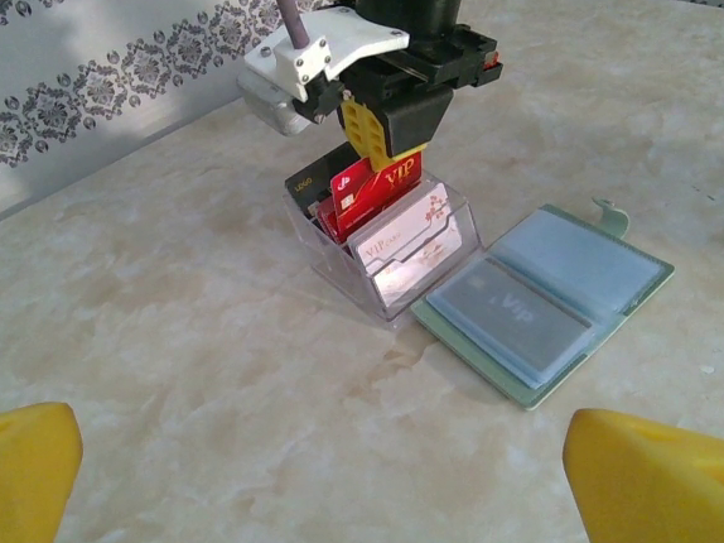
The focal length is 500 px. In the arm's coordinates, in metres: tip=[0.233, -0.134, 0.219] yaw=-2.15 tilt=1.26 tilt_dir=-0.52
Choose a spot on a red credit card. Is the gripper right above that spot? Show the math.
Red credit card: pixel (363, 192)
Where the gripper would land: below the picture
Offset right in the picture ≈ 0.008 m
Offset up in the picture ≈ 0.237 m
Picture right, in the arm's axes = (cos(yaw), sin(yaw)) = (cos(-2.15), sin(-2.15)) = (-0.547, -0.837)
Picture up, in the arm's axes = (-sin(yaw), cos(yaw)) = (0.837, -0.547)
Move = offset right · picture right + offset up · picture up = 0.008 · (-0.547, -0.837) + 0.237 · (0.837, -0.547) = (0.194, -0.136) m
Goal = tip + move = (0.233, -0.134) + (0.194, -0.136) = (0.427, -0.270) m
Length of the move = √(0.194² + (-0.136)²) = 0.237 m
Lined up (within 0.02 m)? 0.237 ≥ 0.02, so no
